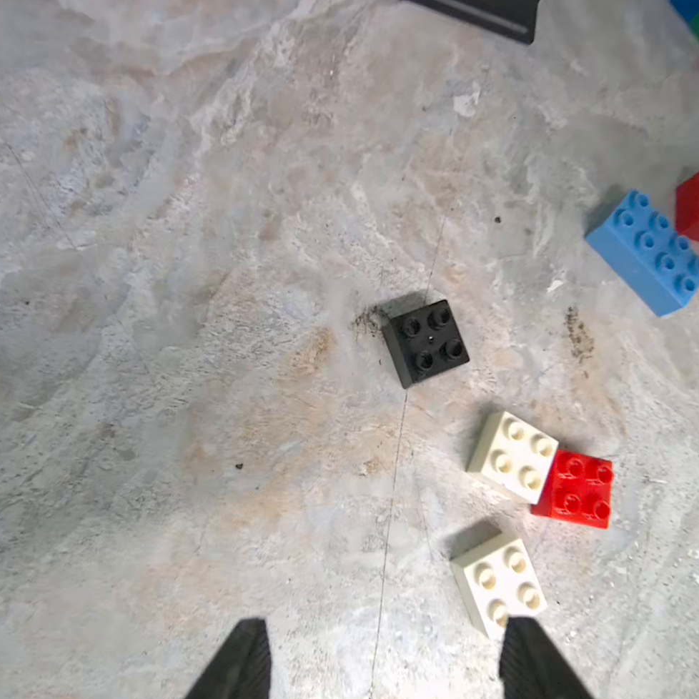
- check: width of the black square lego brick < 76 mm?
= yes
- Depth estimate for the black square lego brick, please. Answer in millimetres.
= 236
